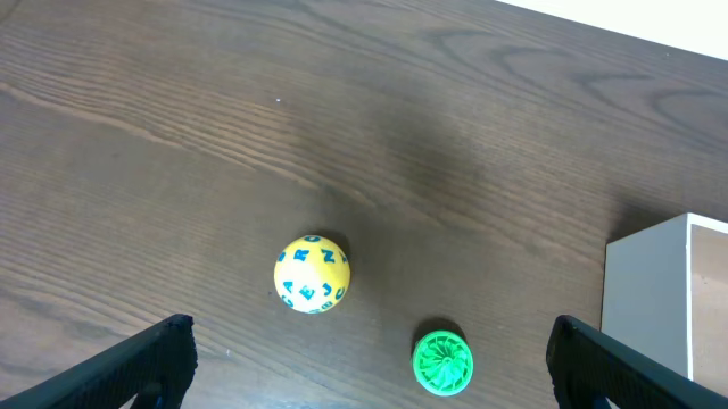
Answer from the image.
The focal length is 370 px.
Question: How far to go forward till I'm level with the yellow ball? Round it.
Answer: 17 centimeters

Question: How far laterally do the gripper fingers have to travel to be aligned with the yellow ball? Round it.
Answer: 4 centimeters to the left

